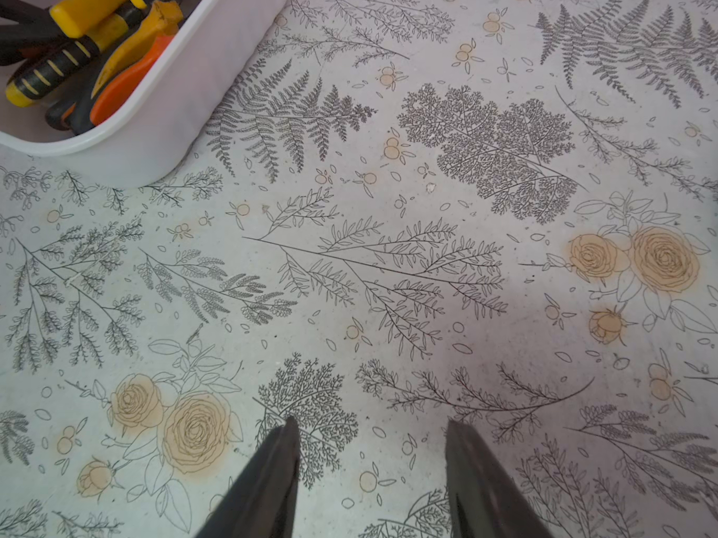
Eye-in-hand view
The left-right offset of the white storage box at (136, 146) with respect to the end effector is 13.5 centimeters left.
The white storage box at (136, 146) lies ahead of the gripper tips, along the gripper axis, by 14.3 centimeters.
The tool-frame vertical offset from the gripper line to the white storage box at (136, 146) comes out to 4.6 centimeters up.
